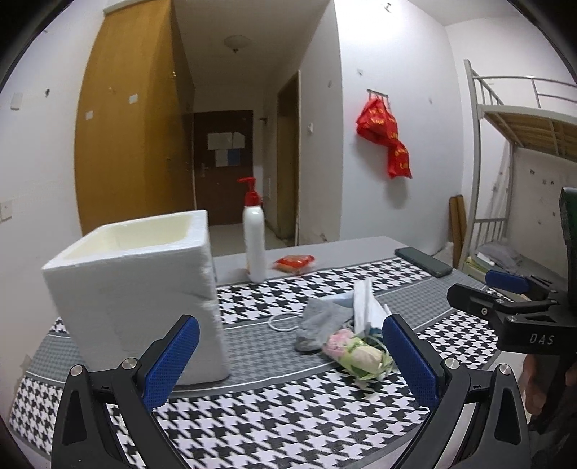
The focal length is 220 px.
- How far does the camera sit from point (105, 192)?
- ~1.026m
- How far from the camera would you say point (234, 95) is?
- ~3.074m
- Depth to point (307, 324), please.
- ~0.272m
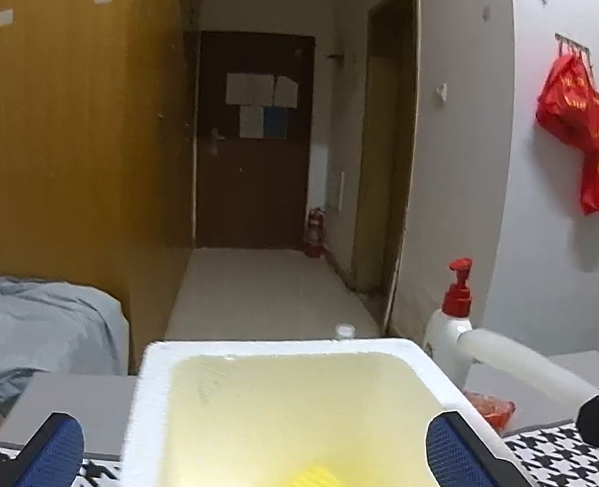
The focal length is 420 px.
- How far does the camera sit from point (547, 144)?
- ~1.303m
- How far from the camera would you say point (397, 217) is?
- ~2.452m
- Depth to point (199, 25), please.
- ~3.315m
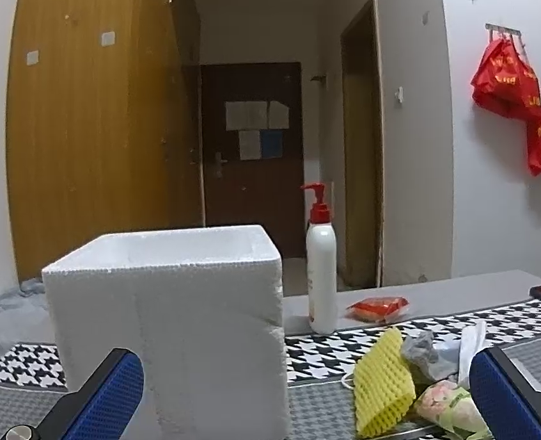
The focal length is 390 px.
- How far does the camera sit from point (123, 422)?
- ~0.094m
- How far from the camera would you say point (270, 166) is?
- ~4.009m
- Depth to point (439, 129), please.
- ~1.522m
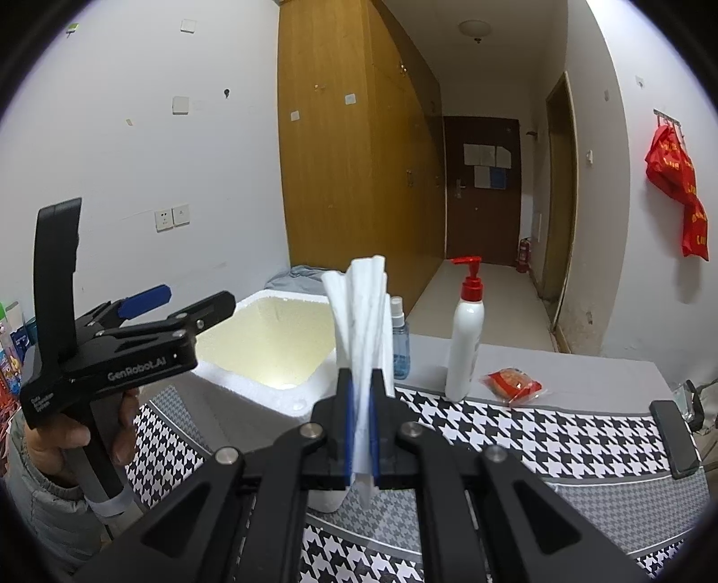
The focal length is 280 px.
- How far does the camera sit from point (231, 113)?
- ~1.033m
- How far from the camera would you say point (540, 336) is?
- ~1.769m
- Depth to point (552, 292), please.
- ~2.262m
